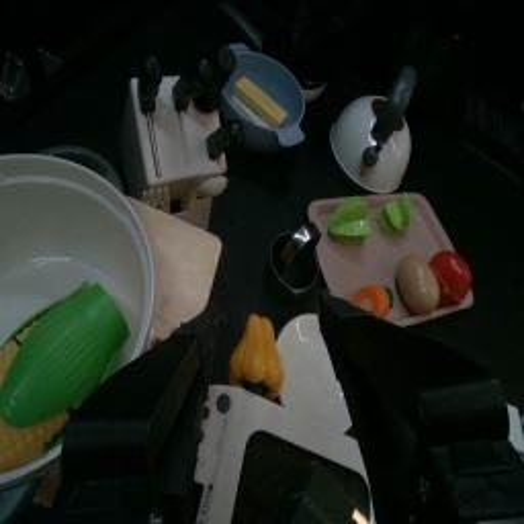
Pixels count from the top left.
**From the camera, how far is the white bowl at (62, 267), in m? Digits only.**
0.269

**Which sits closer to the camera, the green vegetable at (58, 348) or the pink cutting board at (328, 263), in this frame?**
green vegetable

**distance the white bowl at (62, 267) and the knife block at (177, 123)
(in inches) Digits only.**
5.5

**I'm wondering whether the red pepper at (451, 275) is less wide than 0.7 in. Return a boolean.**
False

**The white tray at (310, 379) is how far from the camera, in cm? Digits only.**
33.3

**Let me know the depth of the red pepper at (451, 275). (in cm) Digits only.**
39.9

